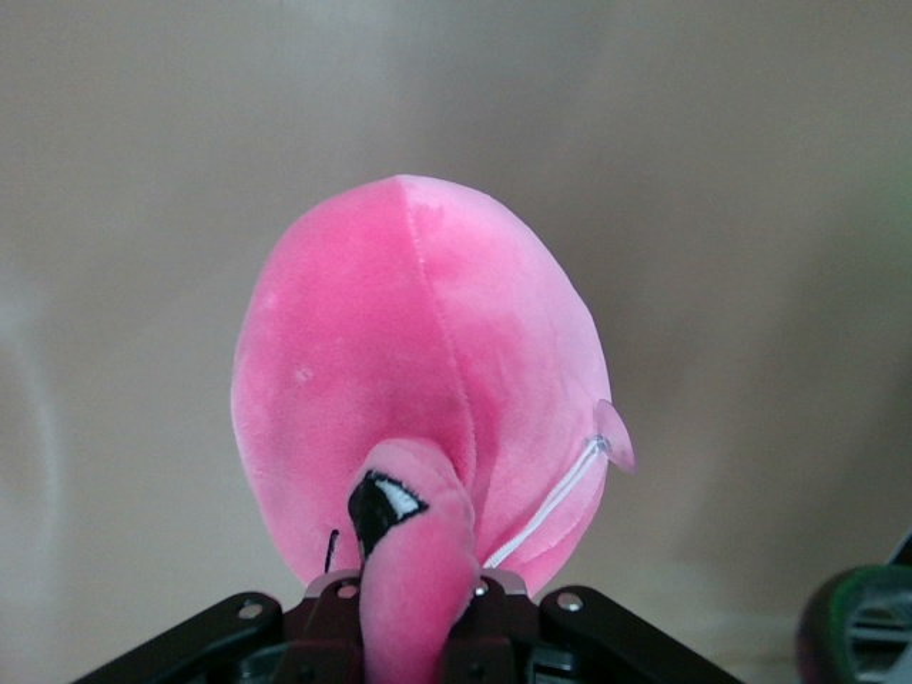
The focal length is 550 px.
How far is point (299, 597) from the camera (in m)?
0.689
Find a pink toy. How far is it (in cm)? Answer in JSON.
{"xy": [419, 391], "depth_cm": 13.3}
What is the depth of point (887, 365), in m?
0.642
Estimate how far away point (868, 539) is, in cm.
77.1
